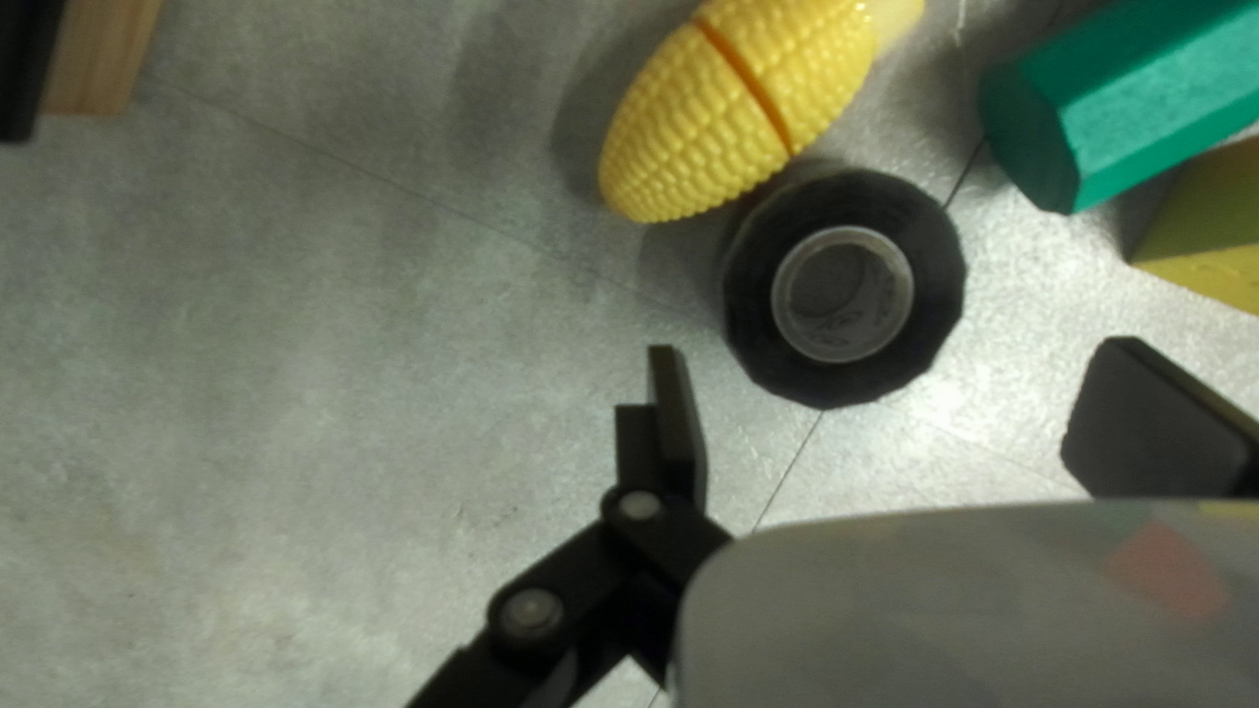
1. What's the minimum gripper opening that fits around the round black tape roll? Reply in plain English.
Approximately 2.1 inches.
2. i need the depth for the round black tape roll
Reply in plain English.
Roughly 6.4 inches.
3. If I'm looking through this camera, how far away is the yellow ribbed corn cob? Reply in plain English.
Roughly 5.6 inches.
